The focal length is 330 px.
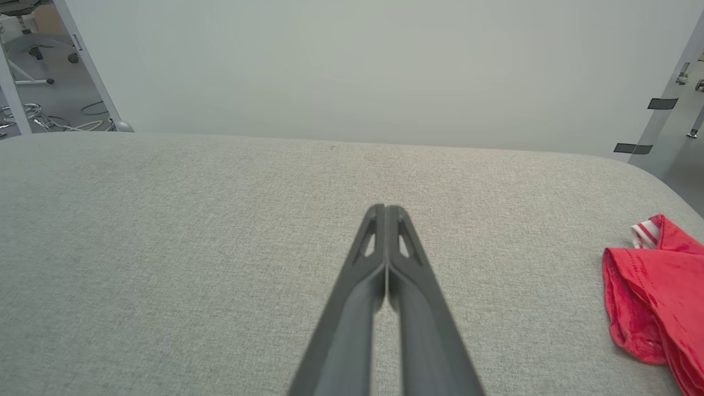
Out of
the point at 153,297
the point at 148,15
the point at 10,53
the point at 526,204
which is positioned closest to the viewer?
the point at 153,297

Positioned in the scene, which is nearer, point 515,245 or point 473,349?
point 473,349

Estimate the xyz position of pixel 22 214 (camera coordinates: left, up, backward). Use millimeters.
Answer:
(364, -18, -371)

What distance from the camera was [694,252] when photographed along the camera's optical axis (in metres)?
0.256

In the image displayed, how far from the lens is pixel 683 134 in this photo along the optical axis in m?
1.377

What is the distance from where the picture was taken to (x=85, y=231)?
341 mm

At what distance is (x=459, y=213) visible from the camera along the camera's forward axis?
0.338 metres

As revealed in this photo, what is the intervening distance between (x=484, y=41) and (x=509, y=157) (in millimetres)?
224

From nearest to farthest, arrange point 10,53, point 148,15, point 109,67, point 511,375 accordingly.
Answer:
1. point 511,375
2. point 148,15
3. point 109,67
4. point 10,53

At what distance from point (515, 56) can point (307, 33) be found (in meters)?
0.372

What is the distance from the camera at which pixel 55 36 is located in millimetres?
2438

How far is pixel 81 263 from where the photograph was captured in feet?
1.008

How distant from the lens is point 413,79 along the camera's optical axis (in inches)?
23.60

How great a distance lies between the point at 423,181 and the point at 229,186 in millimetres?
226

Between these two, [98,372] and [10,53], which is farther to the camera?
[10,53]

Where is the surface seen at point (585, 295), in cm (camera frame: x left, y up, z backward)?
(-19.0, -8.0, -25.6)

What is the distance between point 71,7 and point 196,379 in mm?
858

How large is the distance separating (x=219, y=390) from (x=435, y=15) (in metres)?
0.569

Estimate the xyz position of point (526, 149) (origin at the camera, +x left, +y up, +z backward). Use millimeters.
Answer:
(-351, 97, -633)

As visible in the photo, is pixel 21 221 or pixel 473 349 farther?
pixel 21 221

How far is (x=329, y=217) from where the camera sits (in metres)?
0.338

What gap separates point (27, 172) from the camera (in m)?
0.448

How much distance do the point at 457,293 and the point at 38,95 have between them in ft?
8.576
